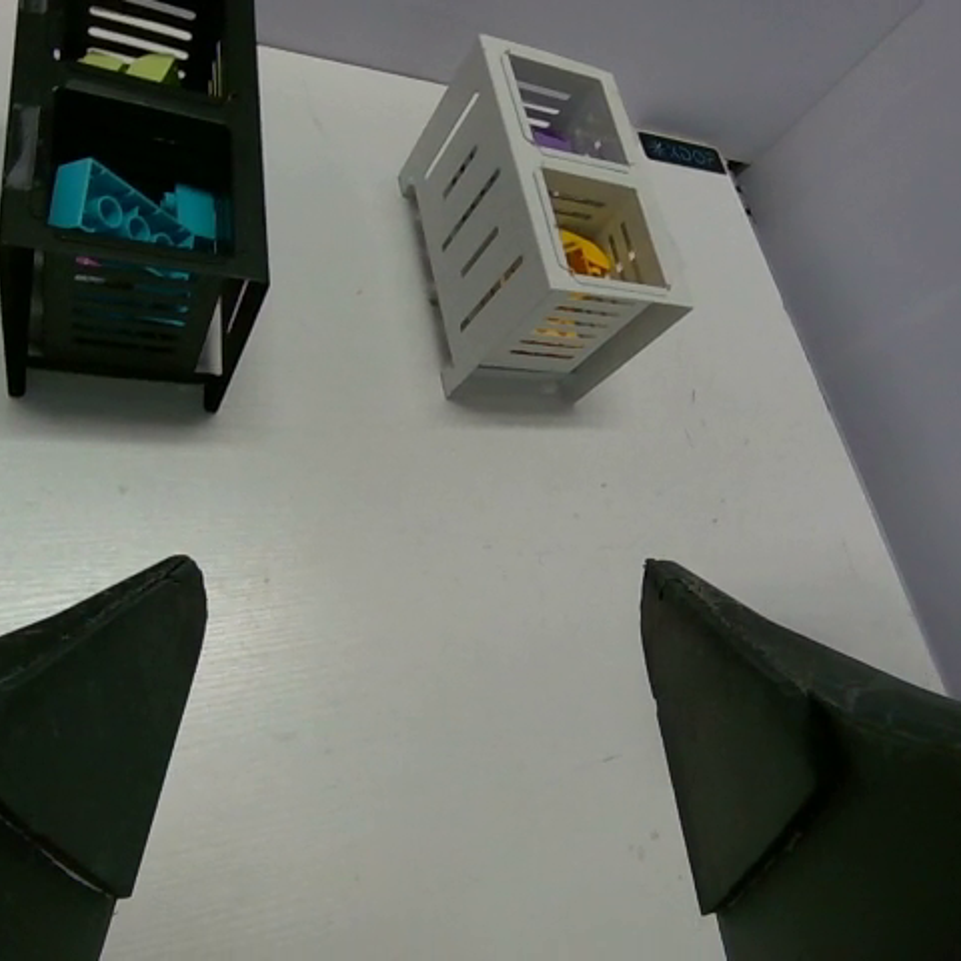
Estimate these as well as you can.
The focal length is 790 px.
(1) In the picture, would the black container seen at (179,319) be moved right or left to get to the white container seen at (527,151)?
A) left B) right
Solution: B)
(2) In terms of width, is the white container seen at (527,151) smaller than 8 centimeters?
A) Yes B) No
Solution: B)
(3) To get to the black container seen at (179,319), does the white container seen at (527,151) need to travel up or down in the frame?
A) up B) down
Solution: B)
